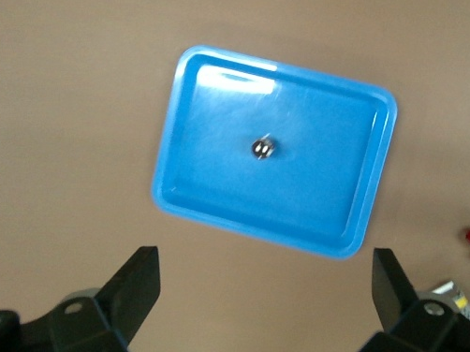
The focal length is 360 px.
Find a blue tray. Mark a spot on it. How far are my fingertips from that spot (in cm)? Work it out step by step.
Where the fingertips would meet: pixel (265, 268), depth: about 16.4 cm
Blue tray: pixel (305, 197), depth: about 57.4 cm
Ahead = object depth - fingertip depth = 57.4 - 16.4 = 41.0 cm
Right of the fingertips: about 3.7 cm
Down from the fingertips: about 4.1 cm
Distance = sqrt(ahead^2 + right^2 + down^2) = sqrt(41.0^2 + 3.7^2 + 4.1^2) = 41.4 cm
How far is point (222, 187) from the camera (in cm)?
58.2
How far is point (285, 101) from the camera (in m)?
0.56
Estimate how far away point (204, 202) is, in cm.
58.3
